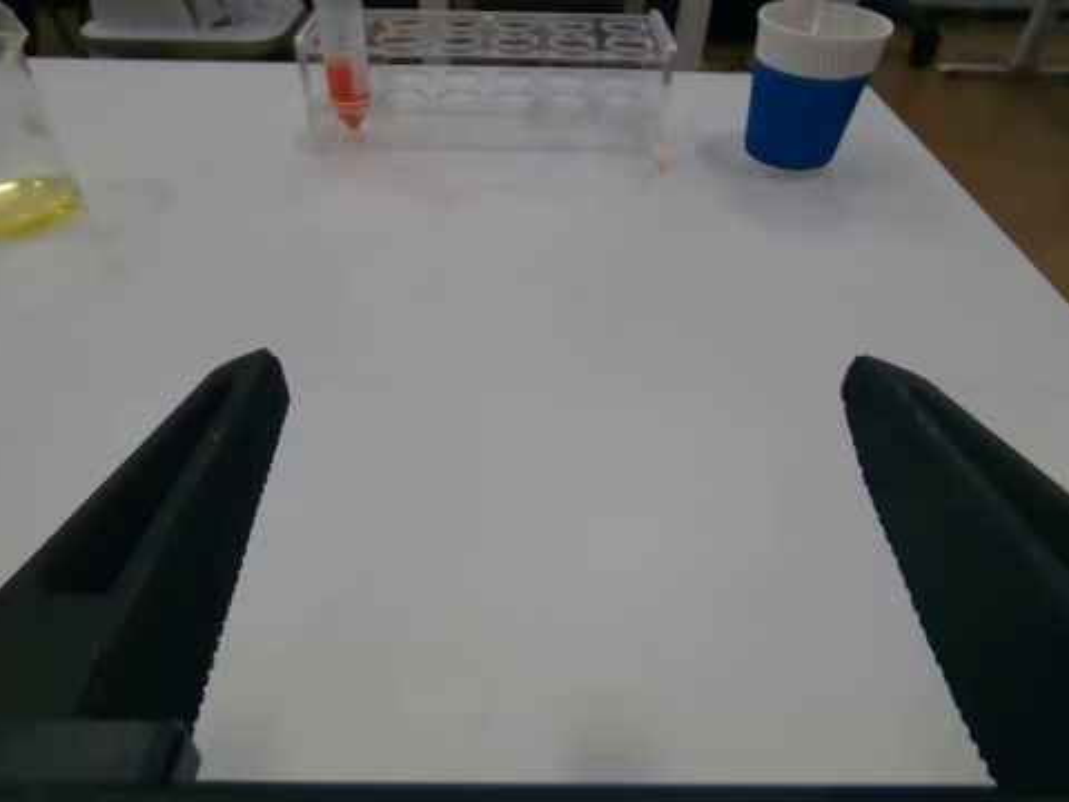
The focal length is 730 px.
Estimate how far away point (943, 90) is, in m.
2.555
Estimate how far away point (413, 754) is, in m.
0.219
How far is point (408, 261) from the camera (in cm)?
40.7
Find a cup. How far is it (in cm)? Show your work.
Location: (820, 41)
Edges: (754, 80), (860, 93)
Size in the image = √((860 − 754)² + (93 − 80)²) = 107 px
True size ≈ 6.4 cm
Depth = focal length × true size ÷ size in the image = 730 × 6.4 ÷ 107 = 43.7 cm
